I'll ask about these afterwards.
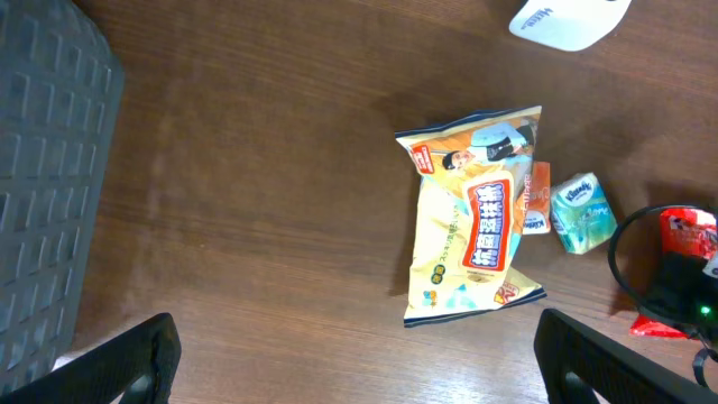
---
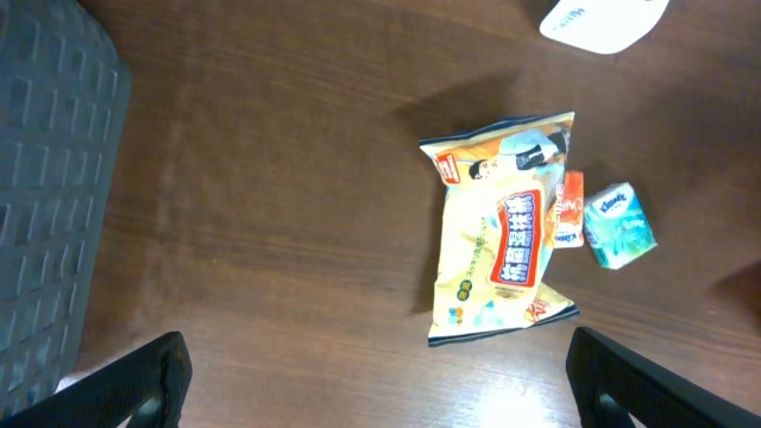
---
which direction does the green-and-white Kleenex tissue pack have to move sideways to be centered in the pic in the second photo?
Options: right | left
left
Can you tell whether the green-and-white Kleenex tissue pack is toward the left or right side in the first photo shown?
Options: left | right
right
